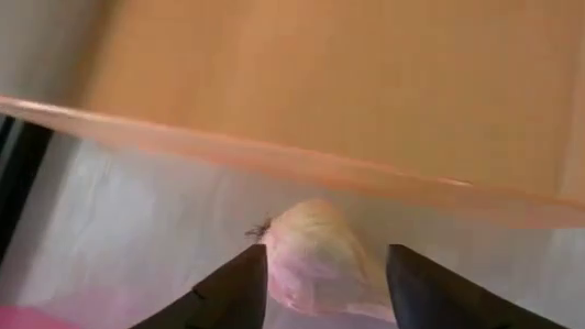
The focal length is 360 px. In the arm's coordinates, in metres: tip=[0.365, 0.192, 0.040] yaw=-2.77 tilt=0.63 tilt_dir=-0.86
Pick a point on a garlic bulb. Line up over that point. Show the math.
Garlic bulb: at (316, 259)
Where the gripper would land: (342, 267)
Offset right in the image ≈ -0.010 m
Offset up in the image ≈ 0.003 m
Image right, in the arm's axes = (cos(yaw), sin(yaw)) = (cos(-2.77), sin(-2.77)) = (-0.932, -0.363)
Image up, in the arm's axes = (-sin(yaw), cos(yaw)) = (0.363, -0.932)
Move = offset right × image right + offset up × image up = -0.010 × (-0.932, -0.363) + 0.003 × (0.363, -0.932) = (0.010, 0.001) m
New position = tip + move = (0.365, 0.192) + (0.010, 0.001) = (0.375, 0.193) m
Distance to move = √(0.010² + 0.001²) = 0.010 m
Already lined up (within 0.02 m)? 0.010 < 0.02, so yes
